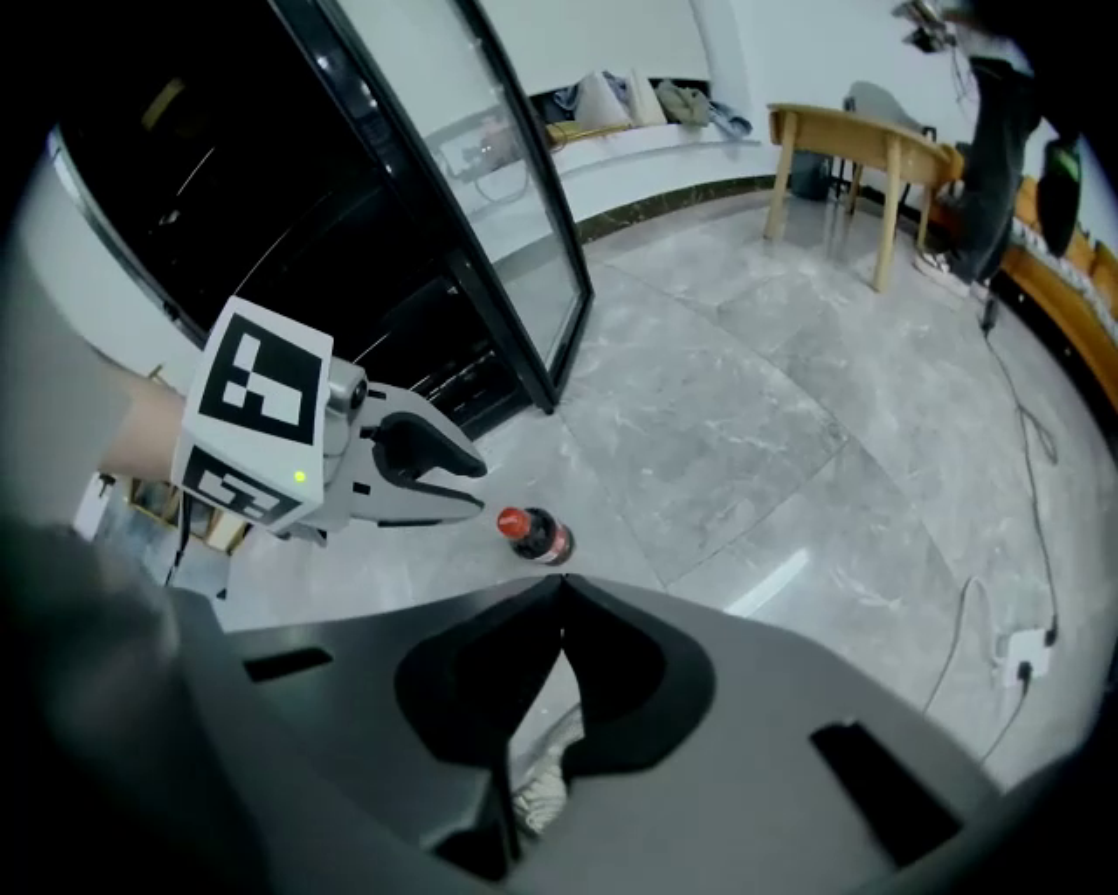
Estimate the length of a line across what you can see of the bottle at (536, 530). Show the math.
True size ≈ 6.1 cm
Endpoints: (519, 554), (550, 514)
Apparent size = √((550 − 519)² + (554 − 514)²) = 51 px
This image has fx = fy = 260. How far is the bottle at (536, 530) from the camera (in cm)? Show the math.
Depth = focal length × true size ÷ apparent size = 260 × 6.1 ÷ 51 = 31.1 cm
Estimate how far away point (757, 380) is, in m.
0.43
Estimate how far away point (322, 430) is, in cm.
10.1
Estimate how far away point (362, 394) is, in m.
0.14
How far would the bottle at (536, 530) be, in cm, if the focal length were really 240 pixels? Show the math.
Depth = focal length × true size ÷ apparent size = 240 × 6.1 ÷ 51 = 28.7 cm
